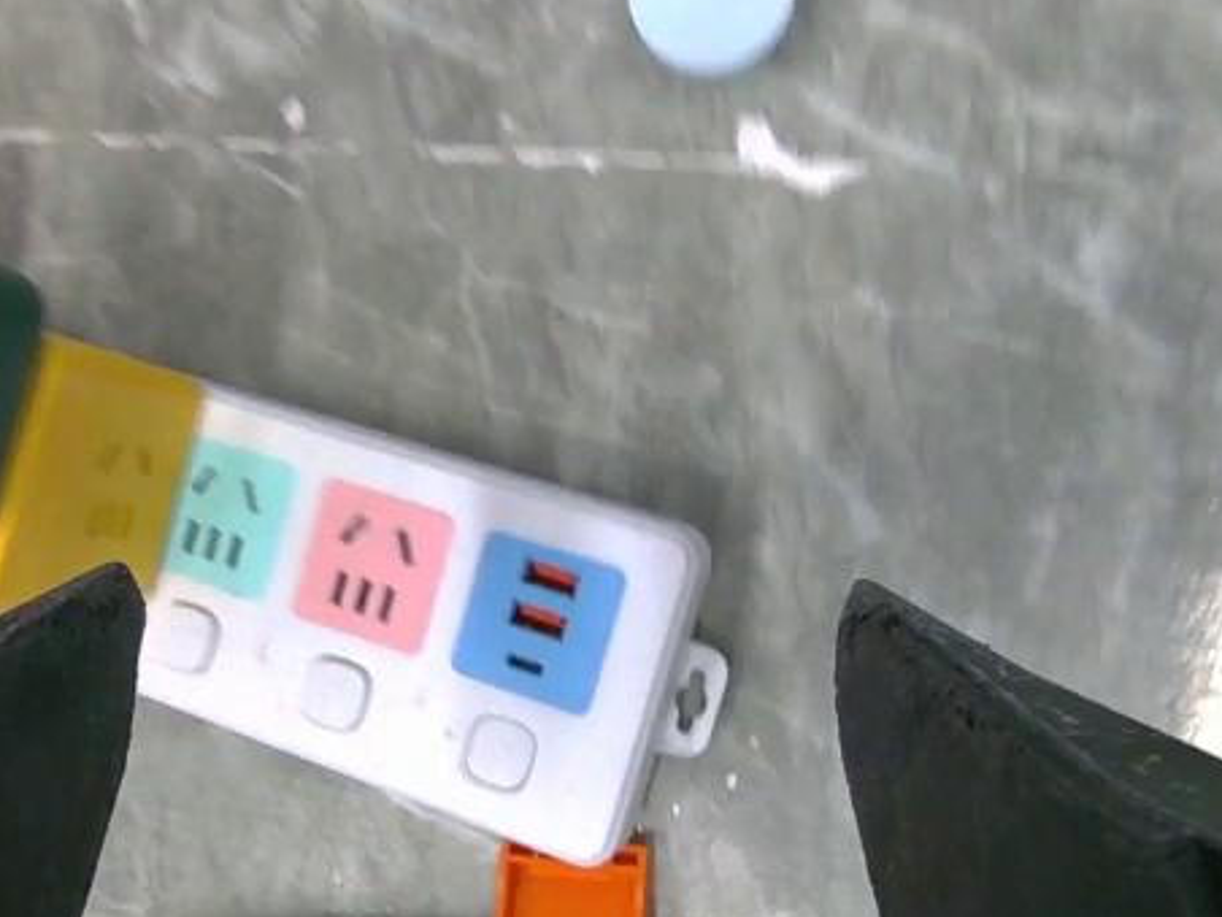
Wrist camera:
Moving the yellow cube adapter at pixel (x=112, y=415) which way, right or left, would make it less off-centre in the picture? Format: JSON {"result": "right"}
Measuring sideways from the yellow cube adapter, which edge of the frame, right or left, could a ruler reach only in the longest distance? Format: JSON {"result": "right"}
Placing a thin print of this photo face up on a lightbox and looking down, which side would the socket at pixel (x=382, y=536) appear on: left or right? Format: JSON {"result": "left"}
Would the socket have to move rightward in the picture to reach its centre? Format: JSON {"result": "yes"}
